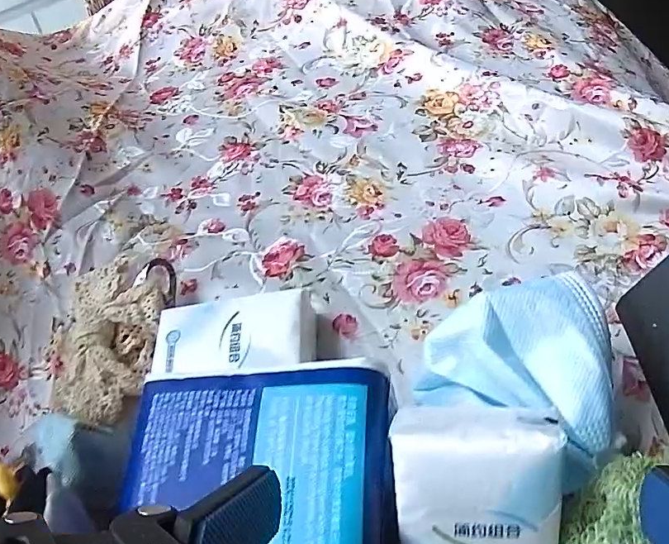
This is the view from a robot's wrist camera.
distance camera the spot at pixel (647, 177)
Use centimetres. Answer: roughly 31.3 centimetres
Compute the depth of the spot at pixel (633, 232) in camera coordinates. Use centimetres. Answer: roughly 28.7 centimetres
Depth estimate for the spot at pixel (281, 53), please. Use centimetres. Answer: roughly 46.9 centimetres
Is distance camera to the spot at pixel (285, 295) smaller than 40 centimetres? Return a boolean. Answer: true
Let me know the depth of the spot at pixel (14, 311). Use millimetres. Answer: roughly 334 millimetres
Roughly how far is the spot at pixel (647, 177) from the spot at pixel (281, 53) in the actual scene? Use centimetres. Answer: roughly 29.4 centimetres
